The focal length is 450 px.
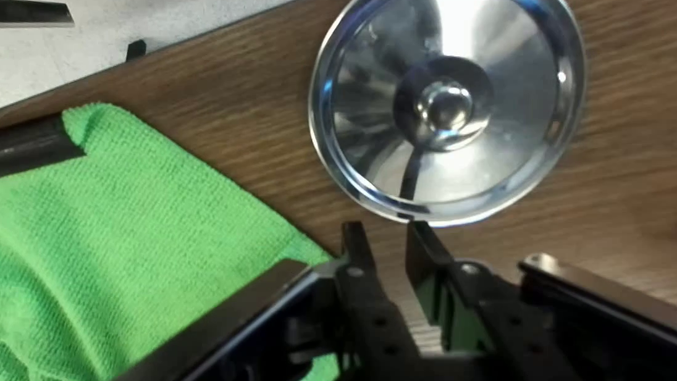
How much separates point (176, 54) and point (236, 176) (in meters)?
0.053

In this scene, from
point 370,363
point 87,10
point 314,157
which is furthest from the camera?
point 87,10

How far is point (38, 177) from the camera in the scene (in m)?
0.187

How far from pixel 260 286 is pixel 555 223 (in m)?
0.134

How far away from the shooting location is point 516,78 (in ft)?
0.554

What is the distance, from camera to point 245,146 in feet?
0.604

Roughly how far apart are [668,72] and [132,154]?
0.204 meters

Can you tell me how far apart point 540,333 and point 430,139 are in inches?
3.77

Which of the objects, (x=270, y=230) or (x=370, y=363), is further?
(x=270, y=230)

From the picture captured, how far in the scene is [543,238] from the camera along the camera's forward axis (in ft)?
0.641

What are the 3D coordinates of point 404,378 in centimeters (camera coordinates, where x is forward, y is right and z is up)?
(7.8, 1.1, -3.2)

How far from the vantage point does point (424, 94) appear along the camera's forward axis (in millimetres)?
171

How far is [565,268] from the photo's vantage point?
13.2 cm

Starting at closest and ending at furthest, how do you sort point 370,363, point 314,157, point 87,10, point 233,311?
1. point 370,363
2. point 233,311
3. point 314,157
4. point 87,10

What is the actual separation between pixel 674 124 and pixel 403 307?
5.03 inches

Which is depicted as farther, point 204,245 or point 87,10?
point 87,10

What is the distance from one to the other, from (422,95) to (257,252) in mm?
94

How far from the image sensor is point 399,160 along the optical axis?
18.2cm

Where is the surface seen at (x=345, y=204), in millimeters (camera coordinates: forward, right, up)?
(192, 3, -6)

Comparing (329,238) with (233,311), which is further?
(329,238)

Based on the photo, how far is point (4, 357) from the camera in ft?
0.700

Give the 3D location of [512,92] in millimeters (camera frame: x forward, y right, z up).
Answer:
(171, 64, 36)

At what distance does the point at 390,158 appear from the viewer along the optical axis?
18.1 centimetres
